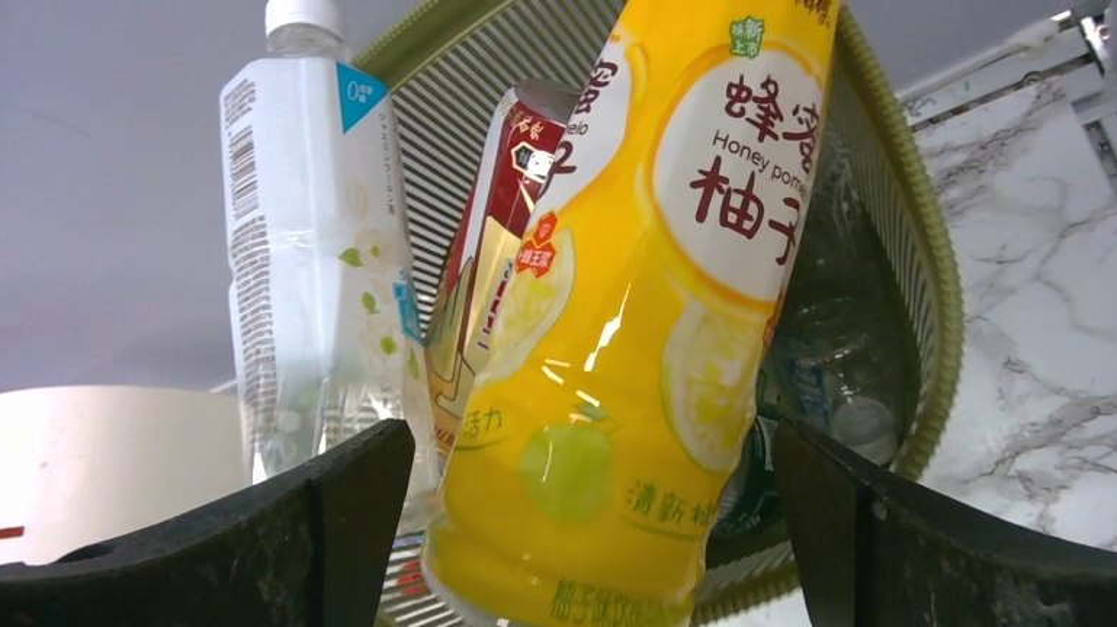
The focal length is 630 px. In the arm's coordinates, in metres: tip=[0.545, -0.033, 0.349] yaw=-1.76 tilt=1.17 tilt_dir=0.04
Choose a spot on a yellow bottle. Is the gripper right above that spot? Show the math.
Yellow bottle: at (636, 320)
Spot straight below the gripper: (588, 430)
Gap right in the image: about 0.022 m
Gap up in the image: about 0.018 m
Image right, in the arm's axes = (cos(yaw), sin(yaw)) = (cos(-1.76), sin(-1.76)) = (-0.188, -0.982)
Image up, in the arm's axes = (-sin(yaw), cos(yaw)) = (0.982, -0.188)
Move = gap right * image right + gap up * image up = 0.022 * (-0.188, -0.982) + 0.018 * (0.982, -0.188) = (0.014, -0.025) m
Goal = tip + move = (0.545, -0.033) + (0.014, -0.025) = (0.559, -0.058) m
Distance to move = sqrt(0.014^2 + (-0.025)^2) = 0.029 m
Lined up (within 0.02 m)? 0.029 >= 0.02, so no
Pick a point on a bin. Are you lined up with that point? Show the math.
Bin: at (927, 291)
Spot straight below the gripper: (588, 430)
Gap right in the image: about 0.075 m
Gap up in the image: about 0.035 m
Image right, in the arm's axes = (cos(yaw), sin(yaw)) = (cos(-1.76), sin(-1.76)) = (-0.188, -0.982)
Image up, in the arm's axes = (-sin(yaw), cos(yaw)) = (0.982, -0.188)
Move = gap right * image right + gap up * image up = 0.075 * (-0.188, -0.982) + 0.035 * (0.982, -0.188) = (0.020, -0.080) m
Goal = tip + move = (0.545, -0.033) + (0.020, -0.080) = (0.565, -0.113) m
Distance to move = sqrt(0.020^2 + (-0.080)^2) = 0.082 m
Lined up (within 0.02 m)? 0.082 >= 0.02, so no
